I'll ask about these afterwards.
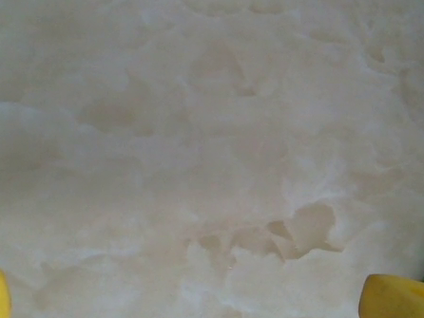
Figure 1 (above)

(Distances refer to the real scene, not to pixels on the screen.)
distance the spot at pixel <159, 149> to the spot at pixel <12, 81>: 6.9 centimeters
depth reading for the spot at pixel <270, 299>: 18.8 centimeters
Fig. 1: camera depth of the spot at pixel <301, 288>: 19.5 centimeters
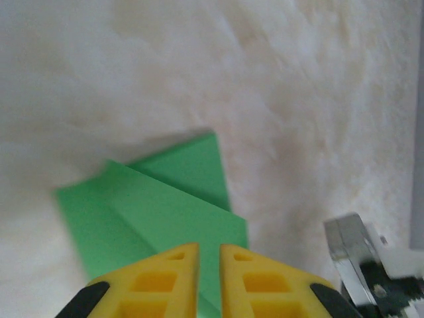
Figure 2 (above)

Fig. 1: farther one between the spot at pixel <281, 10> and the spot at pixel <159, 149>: The spot at pixel <281, 10>
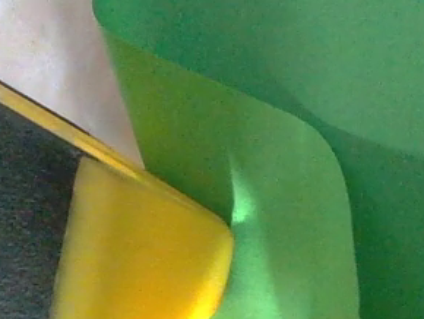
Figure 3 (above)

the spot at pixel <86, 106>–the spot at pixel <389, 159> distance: 7.2 centimeters
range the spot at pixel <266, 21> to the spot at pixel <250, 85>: 1.2 centimeters
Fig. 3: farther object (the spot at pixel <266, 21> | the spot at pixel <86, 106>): The spot at pixel <86, 106>
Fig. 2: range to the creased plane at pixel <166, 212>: 14.8 centimeters
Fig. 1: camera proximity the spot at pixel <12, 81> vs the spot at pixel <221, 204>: The spot at pixel <12, 81>
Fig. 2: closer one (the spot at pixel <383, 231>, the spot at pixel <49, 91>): The spot at pixel <49, 91>
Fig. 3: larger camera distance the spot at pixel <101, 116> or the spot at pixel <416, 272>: The spot at pixel <101, 116>
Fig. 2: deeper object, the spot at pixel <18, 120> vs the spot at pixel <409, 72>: The spot at pixel <409, 72>
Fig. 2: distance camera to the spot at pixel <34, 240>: 11.0 centimeters
